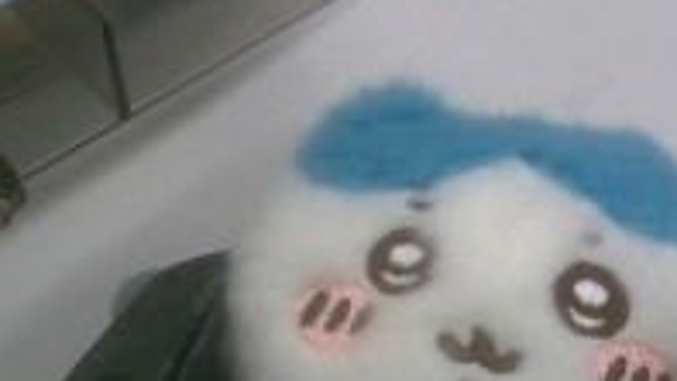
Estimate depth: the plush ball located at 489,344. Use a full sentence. From the lens, the plush ball located at 489,344 is about 7.3 cm away.
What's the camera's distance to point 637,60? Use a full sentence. The camera is separated from point 637,60 by 22.0 cm.
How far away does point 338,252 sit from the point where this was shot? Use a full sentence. The estimated depth of point 338,252 from the camera is 8.0 cm.
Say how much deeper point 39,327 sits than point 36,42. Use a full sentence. How much farther point 39,327 is than point 36,42 from the camera: 7.7 cm.
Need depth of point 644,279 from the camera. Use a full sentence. From the lens, point 644,279 is about 7.7 cm away.
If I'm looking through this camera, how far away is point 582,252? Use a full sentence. The range from the camera to point 582,252 is 7.7 cm.
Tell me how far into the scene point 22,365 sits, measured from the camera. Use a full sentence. In camera coordinates, point 22,365 has a depth of 15.4 cm.
